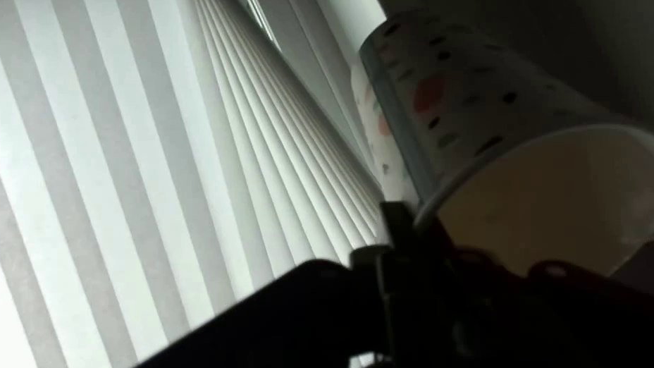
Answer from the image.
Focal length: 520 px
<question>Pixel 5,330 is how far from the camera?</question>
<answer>40 cm.</answer>
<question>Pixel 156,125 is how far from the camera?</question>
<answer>46 cm.</answer>
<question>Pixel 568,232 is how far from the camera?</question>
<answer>19 cm.</answer>
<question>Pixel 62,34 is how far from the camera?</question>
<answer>44 cm.</answer>
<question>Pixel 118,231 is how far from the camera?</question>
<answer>44 cm.</answer>
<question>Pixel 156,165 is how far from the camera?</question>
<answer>45 cm.</answer>
